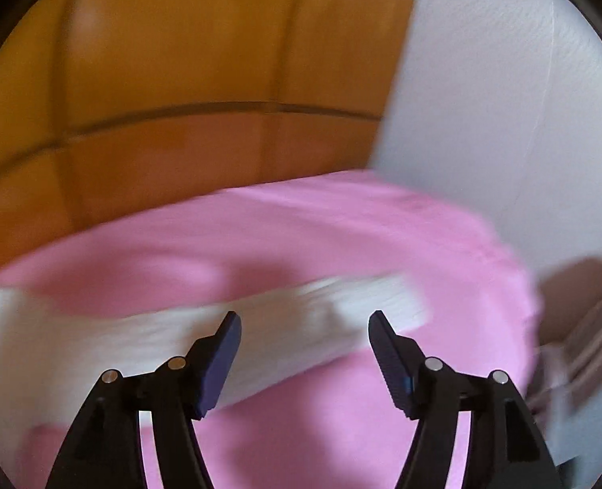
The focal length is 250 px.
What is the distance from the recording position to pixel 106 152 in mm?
293

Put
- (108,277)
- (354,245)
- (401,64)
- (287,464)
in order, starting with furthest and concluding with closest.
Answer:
(401,64) > (354,245) > (108,277) > (287,464)

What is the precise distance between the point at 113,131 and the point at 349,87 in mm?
465

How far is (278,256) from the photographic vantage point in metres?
0.322

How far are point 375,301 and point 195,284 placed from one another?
0.206 m

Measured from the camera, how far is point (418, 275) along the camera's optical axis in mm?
311

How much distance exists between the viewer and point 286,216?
1.320 ft

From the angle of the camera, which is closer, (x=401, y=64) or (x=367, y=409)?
(x=367, y=409)

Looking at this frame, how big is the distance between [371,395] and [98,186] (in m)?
0.503

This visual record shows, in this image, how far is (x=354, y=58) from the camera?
39.7cm

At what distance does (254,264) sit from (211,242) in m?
0.075

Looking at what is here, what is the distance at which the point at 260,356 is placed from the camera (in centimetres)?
20.4

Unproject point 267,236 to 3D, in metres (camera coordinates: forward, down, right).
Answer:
(0.355, -0.012, -0.048)

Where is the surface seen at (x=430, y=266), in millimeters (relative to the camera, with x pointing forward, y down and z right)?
(328, 30, 190)

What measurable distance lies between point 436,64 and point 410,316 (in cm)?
56.6

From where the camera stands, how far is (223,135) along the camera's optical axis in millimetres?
401

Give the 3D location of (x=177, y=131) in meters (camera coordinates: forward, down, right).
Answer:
(0.350, -0.192, -0.207)

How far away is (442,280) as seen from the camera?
0.308m

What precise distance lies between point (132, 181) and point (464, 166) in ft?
2.318

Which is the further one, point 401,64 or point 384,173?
point 384,173

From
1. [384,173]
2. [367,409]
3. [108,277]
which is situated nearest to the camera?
[367,409]

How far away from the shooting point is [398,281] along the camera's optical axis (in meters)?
0.300

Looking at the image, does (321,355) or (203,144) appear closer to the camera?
(321,355)
